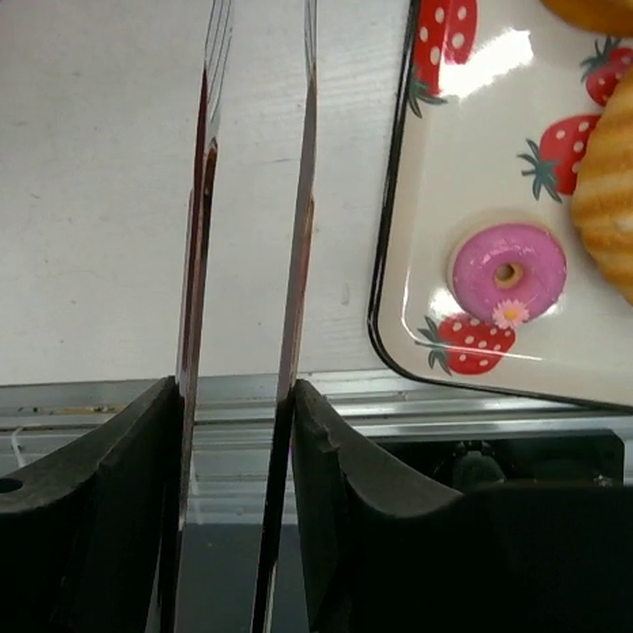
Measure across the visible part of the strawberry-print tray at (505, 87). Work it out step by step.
Actual size ≈ 22.7 cm
Edge pixels: (526, 393), (574, 28)
Size in pixels = √((574 - 526)² + (393 - 28)²) = 368 px
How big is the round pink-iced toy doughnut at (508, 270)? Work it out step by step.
Actual size ≈ 6.3 cm
Edge pixels: (486, 229), (531, 319)
Size in pixels = √((531 - 486)² + (319 - 229)²) = 101 px
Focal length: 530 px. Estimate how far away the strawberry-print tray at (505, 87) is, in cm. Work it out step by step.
Depth = focal length × actual size / size in pixels = 530 × 22.7 / 368 = 32.7 cm
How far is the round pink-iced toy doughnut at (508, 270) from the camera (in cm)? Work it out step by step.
Depth = focal length × actual size / size in pixels = 530 × 6.3 / 101 = 33.1 cm
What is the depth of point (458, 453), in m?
0.386
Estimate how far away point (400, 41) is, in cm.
33.3
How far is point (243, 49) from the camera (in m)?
0.354
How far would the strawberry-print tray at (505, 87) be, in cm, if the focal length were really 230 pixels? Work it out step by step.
Depth = focal length × actual size / size in pixels = 230 × 22.7 / 368 = 14.2 cm
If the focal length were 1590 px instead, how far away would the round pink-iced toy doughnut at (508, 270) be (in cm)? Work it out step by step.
Depth = focal length × actual size / size in pixels = 1590 × 6.3 / 101 = 99.2 cm
